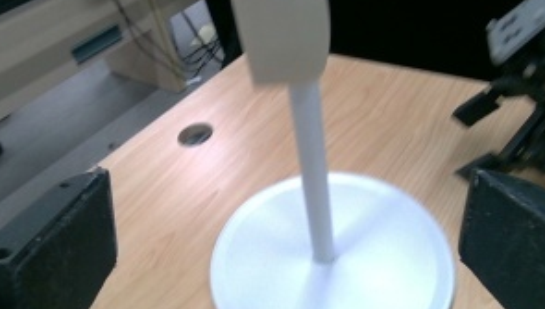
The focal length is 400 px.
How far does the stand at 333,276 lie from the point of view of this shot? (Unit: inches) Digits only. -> 13.5
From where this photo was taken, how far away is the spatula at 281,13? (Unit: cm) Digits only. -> 19.8
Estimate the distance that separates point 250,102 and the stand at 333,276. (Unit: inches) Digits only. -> 12.2
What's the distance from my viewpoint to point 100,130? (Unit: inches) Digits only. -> 66.7
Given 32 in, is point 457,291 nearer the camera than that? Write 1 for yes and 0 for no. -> 1
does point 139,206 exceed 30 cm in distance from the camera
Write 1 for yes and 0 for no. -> 1
